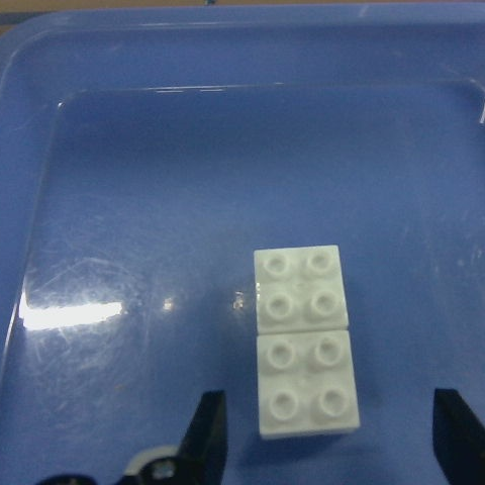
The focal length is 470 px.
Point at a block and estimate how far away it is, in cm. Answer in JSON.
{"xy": [306, 378], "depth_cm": 15.1}
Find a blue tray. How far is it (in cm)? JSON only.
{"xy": [152, 146], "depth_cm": 22.0}
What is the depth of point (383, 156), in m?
0.221
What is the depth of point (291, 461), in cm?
16.0
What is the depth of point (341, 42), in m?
0.225
